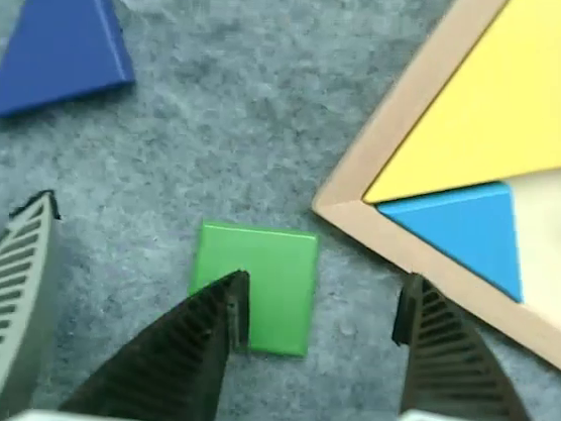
Estimate depth: the green square at (258,280).
Answer:
0.140 meters
Would the light blue triangle at (464,230) be more than 0.062 meters from the camera in this shot? True or false?
Answer:
True
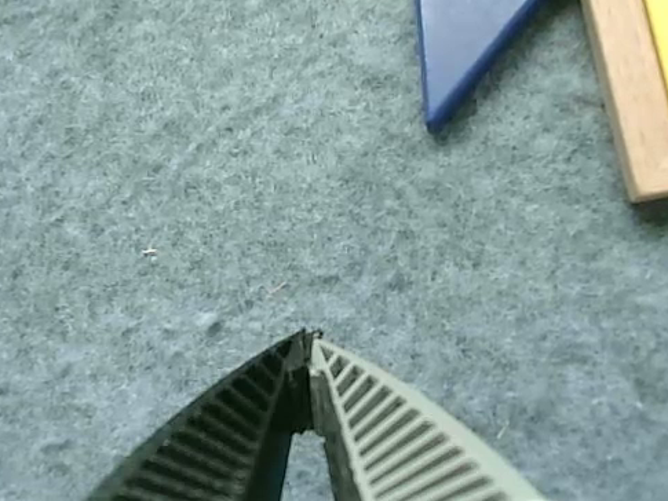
Estimate depth: the dark blue triangle at (477,4).
Answer:
0.141 meters
Would point (221,109) be more than 0.1 meters from the camera in this shot? True or false?
Answer:
True
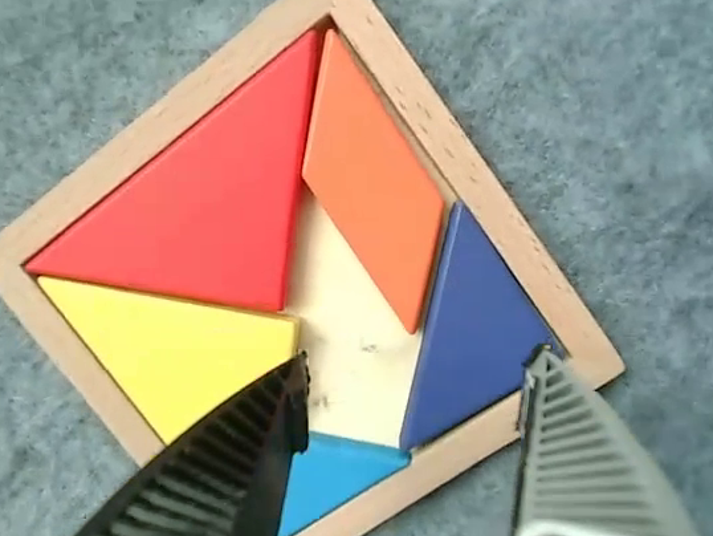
Estimate depth: the dark blue triangle at (481,320).
Answer:
0.148 meters
Would the orange parallelogram at (374,186) be more than 0.07 meters from the camera in this shot? True or false?
Answer:
True
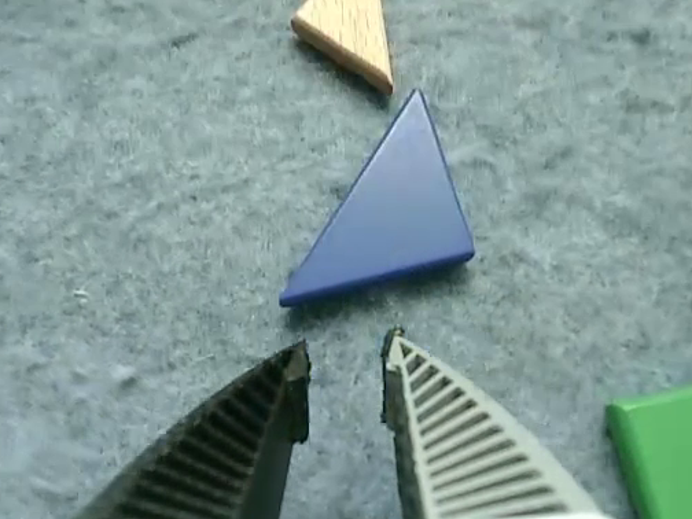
Estimate depth: the dark blue triangle at (396,212).
Answer:
0.147 meters
Would point (651,287) be more than 0.3 meters from the camera in this shot? True or false?
Answer:
False
